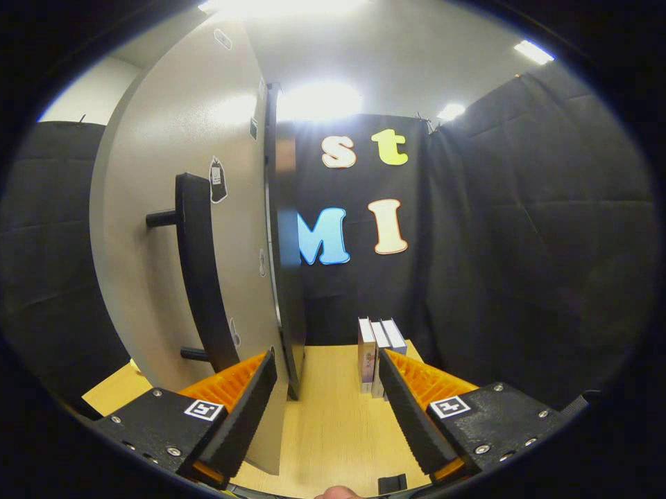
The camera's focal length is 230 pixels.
Tell me how far it is between the light wooden table at column 336, row 416 and point column 349, row 305. (Unit: centimetres) Roughly is fine. Use a full sentence. If it isn't there, say 'can't see it'.
The distance of the light wooden table at column 336, row 416 from point column 349, row 305 is about 66 centimetres.
depth from camera for point column 445, row 222
(Unit: centimetres) Roughly is fine. Use a full sentence.
Point column 445, row 222 has a depth from the camera of 102 centimetres.
What depth would a depth sensor at the camera report for point column 368, row 188, in centimetres? Roughly is fine. Use a full sentence.
The depth of point column 368, row 188 is 107 centimetres.
